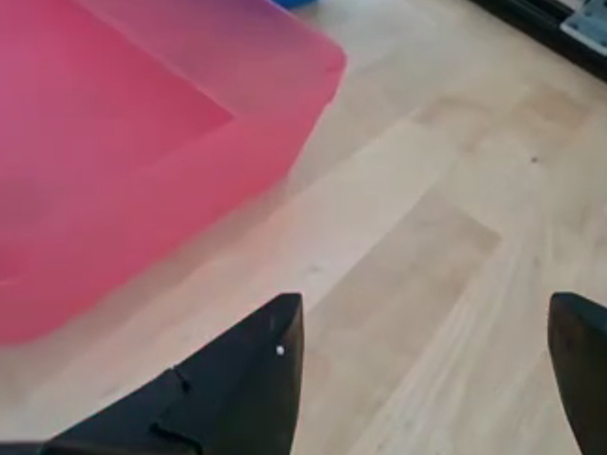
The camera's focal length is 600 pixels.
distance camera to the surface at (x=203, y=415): 0.066 meters
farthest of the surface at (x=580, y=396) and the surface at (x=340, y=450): The surface at (x=340, y=450)
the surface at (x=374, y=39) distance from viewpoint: 0.440 meters
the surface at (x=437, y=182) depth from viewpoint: 0.340 meters
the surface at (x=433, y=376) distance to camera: 0.248 meters
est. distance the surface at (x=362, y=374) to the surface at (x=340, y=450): 0.034 meters
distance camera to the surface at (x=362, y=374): 0.241 meters
